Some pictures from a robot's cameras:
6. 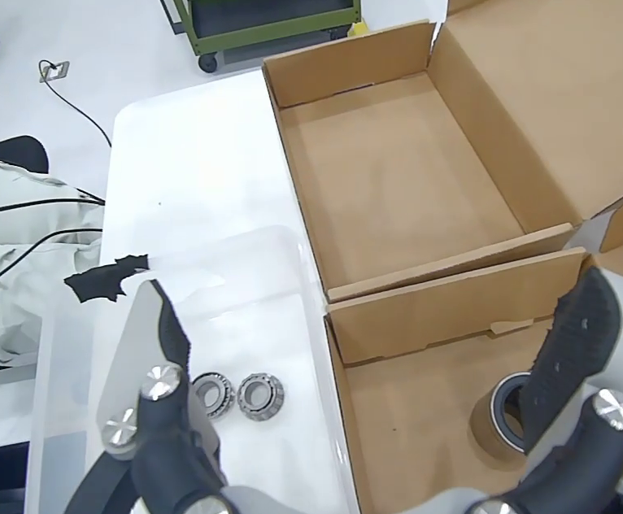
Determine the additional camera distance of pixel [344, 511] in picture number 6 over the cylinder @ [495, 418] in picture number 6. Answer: 6 centimeters behind.
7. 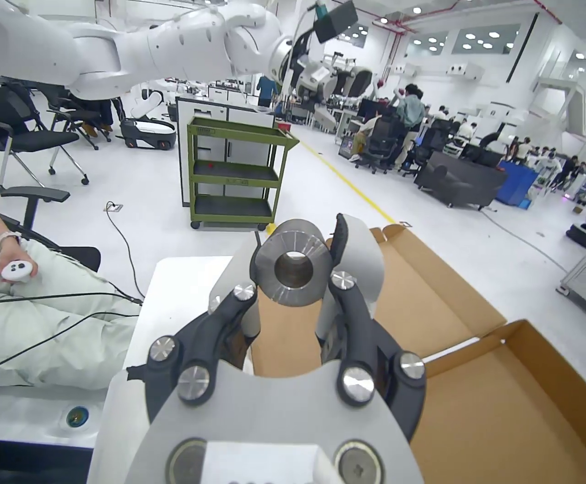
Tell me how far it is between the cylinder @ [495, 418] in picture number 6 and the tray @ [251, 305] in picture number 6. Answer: About 24 centimeters apart.
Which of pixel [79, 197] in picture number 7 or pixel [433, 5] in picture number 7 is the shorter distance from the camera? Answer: Pixel [79, 197] in picture number 7 is closest.
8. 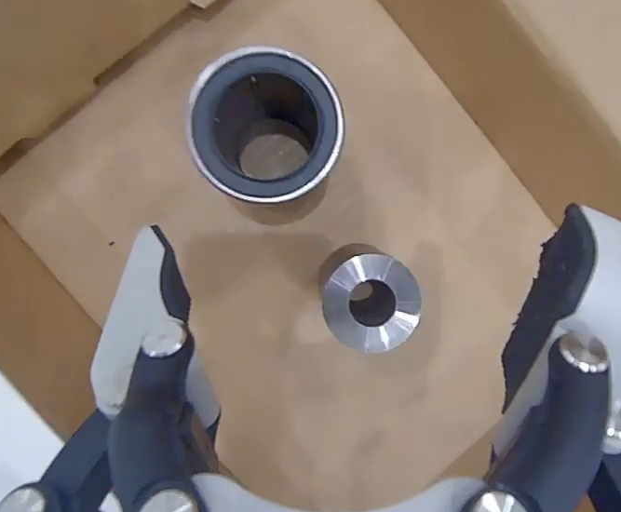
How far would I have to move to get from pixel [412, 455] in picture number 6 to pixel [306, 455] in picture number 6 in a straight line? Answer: I get 8 centimeters.
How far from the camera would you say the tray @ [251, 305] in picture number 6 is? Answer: Roughly 38 centimeters.
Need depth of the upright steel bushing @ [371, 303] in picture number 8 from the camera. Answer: The upright steel bushing @ [371, 303] in picture number 8 sits about 17 centimeters away.
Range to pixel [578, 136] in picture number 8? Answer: Around 15 centimeters.
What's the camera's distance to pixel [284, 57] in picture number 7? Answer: Somewhere near 38 centimeters.
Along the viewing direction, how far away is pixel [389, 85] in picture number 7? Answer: Somewhere near 549 centimeters.
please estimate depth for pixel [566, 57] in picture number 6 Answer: Estimated at 34 centimeters.
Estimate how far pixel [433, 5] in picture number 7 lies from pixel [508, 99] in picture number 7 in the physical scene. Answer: About 282 centimeters.
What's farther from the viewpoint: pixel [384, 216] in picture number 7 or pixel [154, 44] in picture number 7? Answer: Pixel [384, 216] in picture number 7 lies farther out.
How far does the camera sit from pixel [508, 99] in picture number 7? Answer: Looks like 394 centimeters.
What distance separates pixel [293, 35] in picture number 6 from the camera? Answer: Roughly 154 centimeters from the viewpoint.
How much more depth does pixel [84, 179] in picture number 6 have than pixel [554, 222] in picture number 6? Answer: It's 107 centimeters deeper.
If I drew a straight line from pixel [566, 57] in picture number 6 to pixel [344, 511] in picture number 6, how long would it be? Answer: Straight line: 45 centimeters.
